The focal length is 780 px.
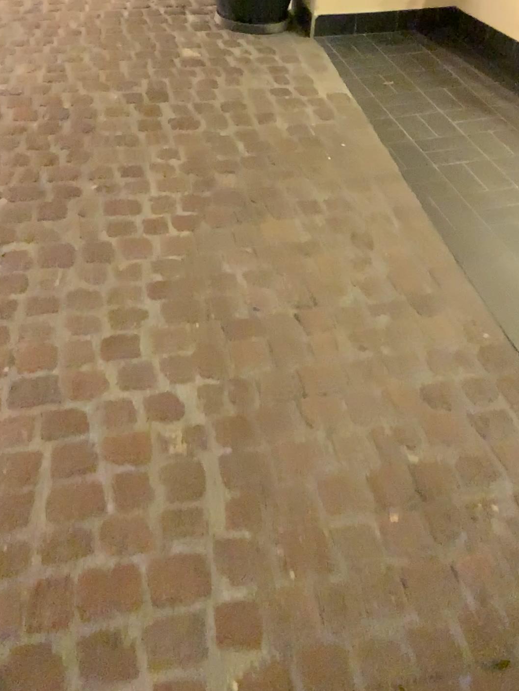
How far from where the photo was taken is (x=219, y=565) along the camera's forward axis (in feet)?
4.66

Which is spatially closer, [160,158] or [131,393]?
[131,393]

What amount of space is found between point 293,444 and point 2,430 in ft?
1.99

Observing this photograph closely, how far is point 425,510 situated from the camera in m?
1.54

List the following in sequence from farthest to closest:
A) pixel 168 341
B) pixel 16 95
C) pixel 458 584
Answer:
1. pixel 16 95
2. pixel 168 341
3. pixel 458 584

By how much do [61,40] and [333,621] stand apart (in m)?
2.90

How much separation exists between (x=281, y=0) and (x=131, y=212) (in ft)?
5.96

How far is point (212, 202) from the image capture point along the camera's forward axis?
241 cm

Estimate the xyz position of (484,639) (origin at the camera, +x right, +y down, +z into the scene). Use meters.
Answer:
(0.38, 0.50, 1.34)

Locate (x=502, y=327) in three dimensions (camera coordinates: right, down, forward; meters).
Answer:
(0.62, -0.05, 2.00)

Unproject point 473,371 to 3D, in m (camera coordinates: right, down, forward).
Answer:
(0.51, 0.06, 1.86)

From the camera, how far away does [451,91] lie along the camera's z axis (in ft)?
10.3

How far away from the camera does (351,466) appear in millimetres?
1615

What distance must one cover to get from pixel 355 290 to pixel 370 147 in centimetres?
88

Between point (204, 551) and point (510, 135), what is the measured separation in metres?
2.07

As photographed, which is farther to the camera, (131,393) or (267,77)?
(267,77)

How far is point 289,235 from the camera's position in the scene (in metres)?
2.29

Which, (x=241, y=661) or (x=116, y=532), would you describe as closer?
(x=241, y=661)

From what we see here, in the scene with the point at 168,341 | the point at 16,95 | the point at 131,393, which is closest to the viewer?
the point at 131,393

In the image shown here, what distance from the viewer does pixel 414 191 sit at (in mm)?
2524

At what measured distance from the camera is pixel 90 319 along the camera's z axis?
6.35 feet

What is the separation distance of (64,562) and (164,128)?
178cm

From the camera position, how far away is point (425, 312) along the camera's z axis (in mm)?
2028
